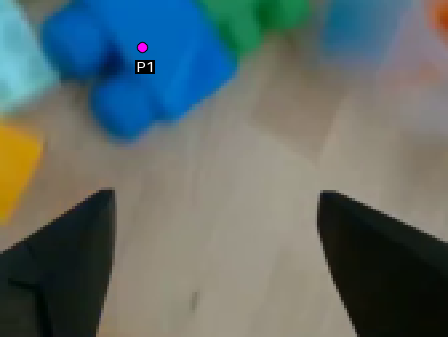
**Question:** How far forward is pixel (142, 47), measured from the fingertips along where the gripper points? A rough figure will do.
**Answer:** 56 mm.

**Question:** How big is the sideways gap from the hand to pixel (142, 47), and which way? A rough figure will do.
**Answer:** Left 25 mm.

